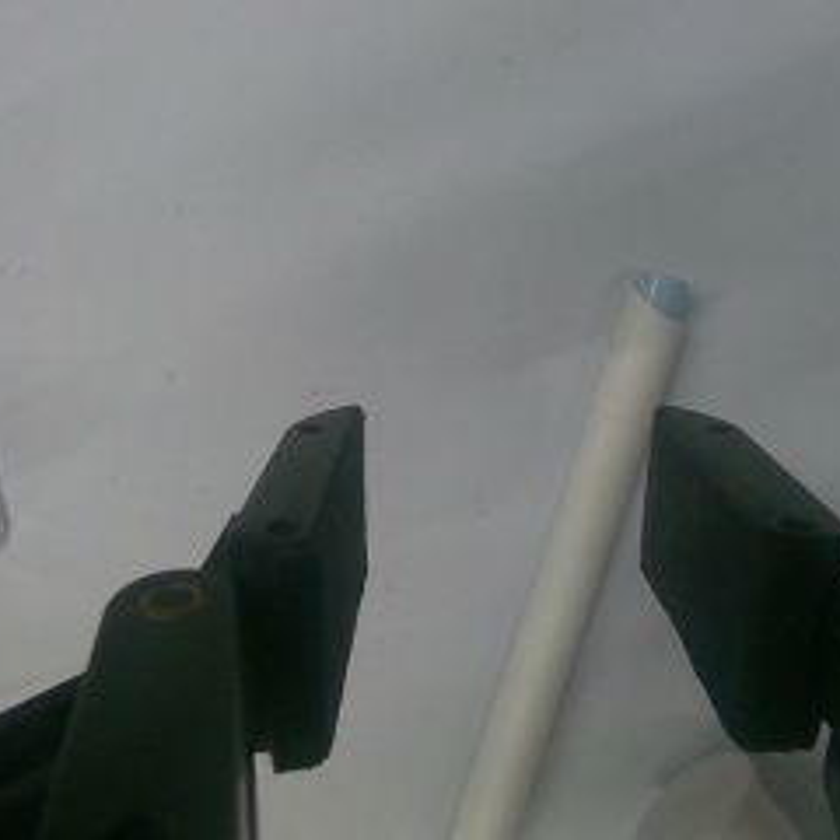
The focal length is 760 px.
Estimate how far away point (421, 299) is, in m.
0.16
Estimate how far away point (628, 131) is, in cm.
14.5
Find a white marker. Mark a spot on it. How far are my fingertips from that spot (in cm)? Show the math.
Where the fingertips would meet: at (487, 478), depth ~ 11.2 cm
White marker: at (579, 561), depth ~ 15.1 cm
Ahead = object depth - fingertip depth = 15.1 - 11.2 = 3.9 cm
Right of the fingertips ~ 2.1 cm
Down from the fingertips ~ 1.9 cm
Distance = sqrt(ahead**2 + right**2 + down**2) = sqrt(3.9**2 + 2.1**2 + 1.9**2) = 4.8 cm
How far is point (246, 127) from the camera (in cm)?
17.2
